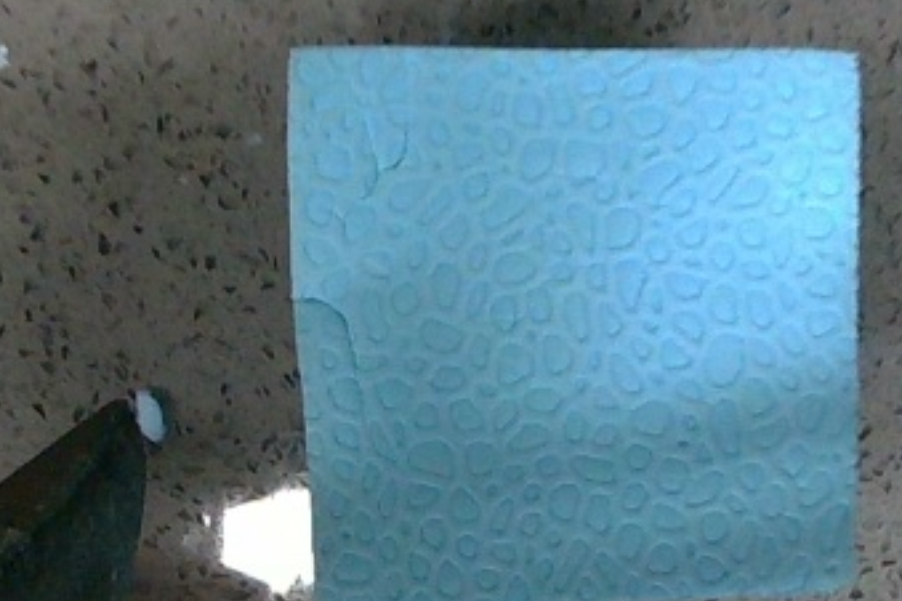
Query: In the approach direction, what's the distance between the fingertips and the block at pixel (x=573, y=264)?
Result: 1.3 cm
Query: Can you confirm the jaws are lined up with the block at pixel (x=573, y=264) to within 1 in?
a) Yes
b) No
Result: a
